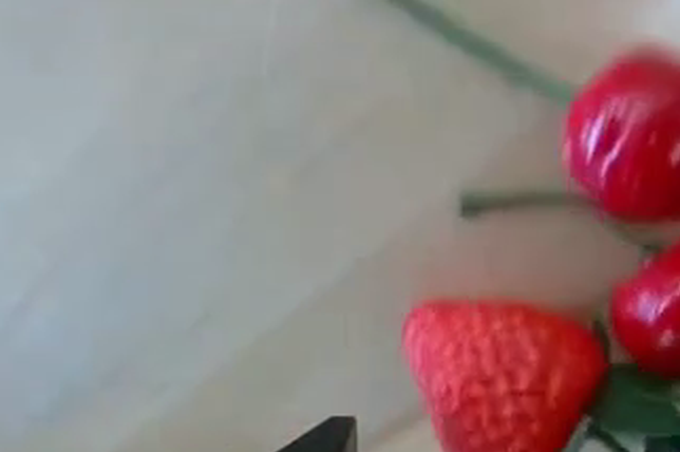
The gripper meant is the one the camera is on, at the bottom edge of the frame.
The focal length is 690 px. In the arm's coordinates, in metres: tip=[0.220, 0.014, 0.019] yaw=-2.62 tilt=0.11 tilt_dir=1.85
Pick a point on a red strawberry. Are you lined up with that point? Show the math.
Red strawberry: at (495, 383)
Where the gripper would land: (504, 447)
Error right in the picture: about -0.003 m
Error up in the picture: about 0.013 m
Picture right, in the arm's axes = (cos(yaw), sin(yaw)) = (cos(-2.62), sin(-2.62)) = (-0.867, -0.498)
Picture up, in the arm's axes = (-sin(yaw), cos(yaw)) = (0.498, -0.867)
Move = error right * picture right + error up * picture up = -0.003 * (-0.867, -0.498) + 0.013 * (0.498, -0.867) = (0.009, -0.010) m
New position = tip + move = (0.220, 0.014) + (0.009, -0.010) = (0.229, 0.004) m
Distance to move = sqrt(0.009^2 + (-0.010)^2) = 0.013 m
Lined up (within 0.02 m)? 0.013 < 0.02, so yes
